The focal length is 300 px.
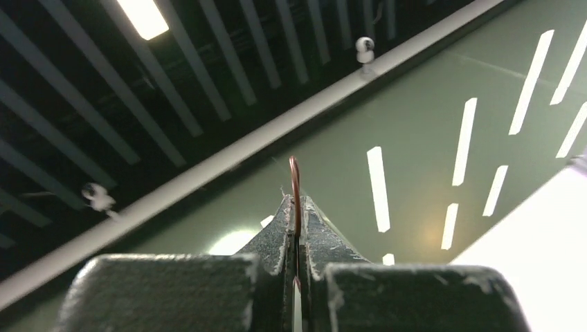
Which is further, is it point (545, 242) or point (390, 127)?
point (390, 127)

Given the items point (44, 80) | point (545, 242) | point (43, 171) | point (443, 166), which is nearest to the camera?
point (545, 242)

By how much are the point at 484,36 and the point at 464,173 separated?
1096mm

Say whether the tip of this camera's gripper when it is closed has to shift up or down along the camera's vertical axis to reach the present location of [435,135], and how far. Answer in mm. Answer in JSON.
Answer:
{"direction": "up", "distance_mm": 161}

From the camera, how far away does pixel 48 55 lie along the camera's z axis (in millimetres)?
1353

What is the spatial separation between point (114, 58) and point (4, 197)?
876mm

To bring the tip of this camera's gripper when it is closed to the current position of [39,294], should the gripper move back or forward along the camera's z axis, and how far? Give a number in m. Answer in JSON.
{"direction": "back", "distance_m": 0.118}

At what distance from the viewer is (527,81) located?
4.810 ft

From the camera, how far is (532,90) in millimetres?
1425

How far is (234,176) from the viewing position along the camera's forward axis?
1559 millimetres

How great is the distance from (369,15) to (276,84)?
2.564ft

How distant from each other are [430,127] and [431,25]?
1.096 meters

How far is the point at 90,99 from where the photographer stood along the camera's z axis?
1473mm

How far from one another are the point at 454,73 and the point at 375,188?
880mm

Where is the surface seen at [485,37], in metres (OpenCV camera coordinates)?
(1.129, -0.775, 1.783)

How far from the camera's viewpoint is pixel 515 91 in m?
1.452

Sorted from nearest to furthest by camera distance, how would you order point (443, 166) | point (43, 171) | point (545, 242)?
point (545, 242) → point (443, 166) → point (43, 171)

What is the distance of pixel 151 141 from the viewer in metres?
1.647

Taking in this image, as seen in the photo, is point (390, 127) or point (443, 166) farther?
point (390, 127)

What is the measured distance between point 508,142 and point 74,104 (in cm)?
201.2

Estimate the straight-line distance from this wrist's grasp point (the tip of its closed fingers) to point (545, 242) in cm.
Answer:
91.1

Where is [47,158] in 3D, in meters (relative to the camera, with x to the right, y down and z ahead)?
(-1.262, -0.040, 1.485)

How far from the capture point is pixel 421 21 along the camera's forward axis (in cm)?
207.9

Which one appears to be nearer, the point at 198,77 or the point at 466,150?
the point at 466,150

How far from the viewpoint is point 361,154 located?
1.428 metres

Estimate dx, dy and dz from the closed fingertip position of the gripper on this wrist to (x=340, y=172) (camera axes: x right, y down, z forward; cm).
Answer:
(19.7, 1.1, 123.8)

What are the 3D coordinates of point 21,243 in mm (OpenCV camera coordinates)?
(-1447, 402, 1544)
